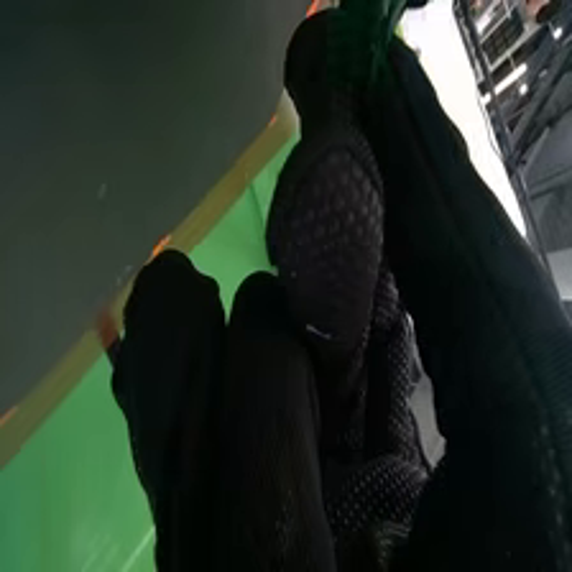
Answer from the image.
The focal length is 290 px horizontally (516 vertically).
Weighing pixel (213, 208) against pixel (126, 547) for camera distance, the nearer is pixel (213, 208).
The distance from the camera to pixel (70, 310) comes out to 246 mm.
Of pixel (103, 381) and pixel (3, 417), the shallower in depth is pixel (3, 417).
